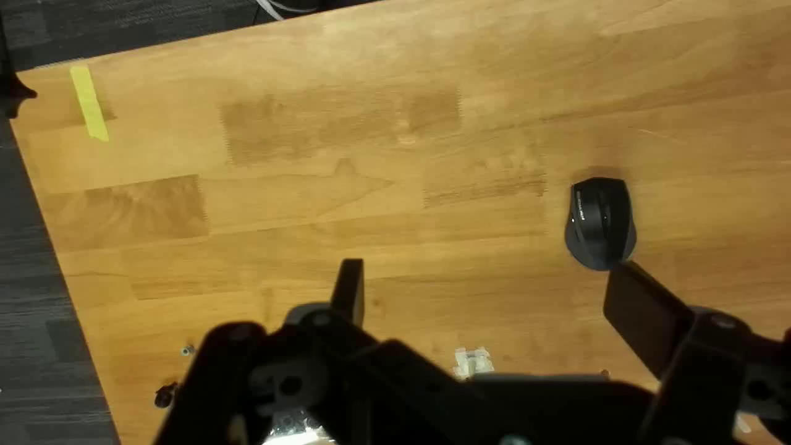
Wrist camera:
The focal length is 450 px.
In real life, the mouse @ (x=599, y=223) is about 10.0cm long.
From the lens, the mouse @ (x=599, y=223) is about 46.4cm away.
